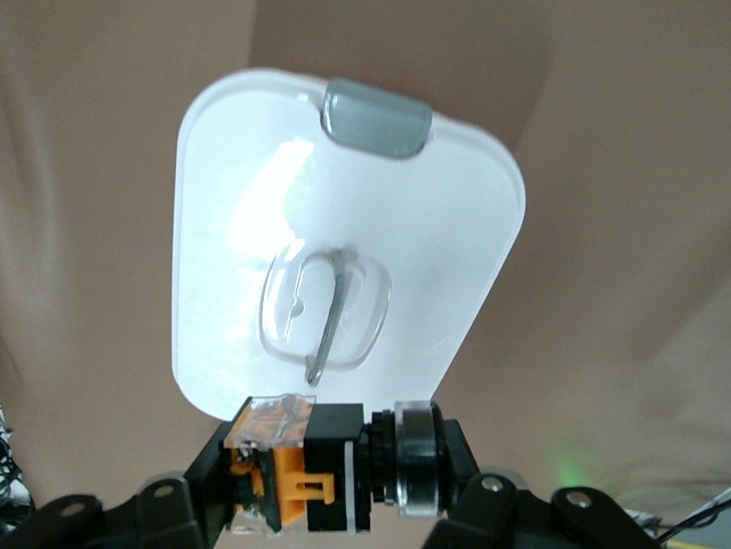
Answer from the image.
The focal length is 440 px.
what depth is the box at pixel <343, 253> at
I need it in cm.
31.8 centimetres
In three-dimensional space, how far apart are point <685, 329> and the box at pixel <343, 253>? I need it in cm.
48.7 centimetres
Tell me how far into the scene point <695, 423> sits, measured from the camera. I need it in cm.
65.8 centimetres
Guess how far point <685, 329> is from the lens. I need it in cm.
55.2 centimetres
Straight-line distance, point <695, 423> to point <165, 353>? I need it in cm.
78.1 centimetres
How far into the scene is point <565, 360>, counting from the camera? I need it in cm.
58.8 centimetres
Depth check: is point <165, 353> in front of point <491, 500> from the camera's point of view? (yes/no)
no
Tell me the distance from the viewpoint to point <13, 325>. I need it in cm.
58.3 centimetres
